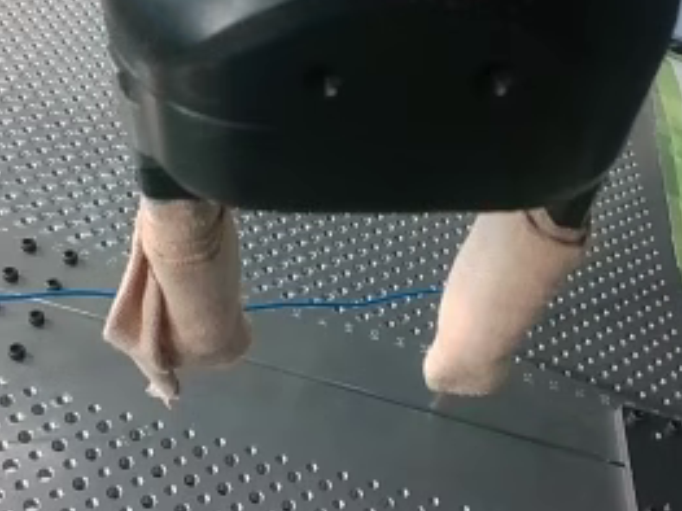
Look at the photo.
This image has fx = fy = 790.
[request] Is the surface at [278, 224] nearer to the camera than the surface at [605, 232], or the other way round?
[reply] Should be the surface at [278, 224].
[request] Estimate the true distance between the surface at [278, 224] and the surface at [307, 426]. Measure in cm.
[reply] It comes to 19.3 cm.
[request] Could you tell me how far apart the surface at [522, 455] and the surface at [418, 418] really are? Measure in cm.
[reply] About 7.4 cm apart.
[request] Along the viewing direction, how far away is the surface at [185, 450]? Measure in cm.
[reply] Approximately 47.1 cm.
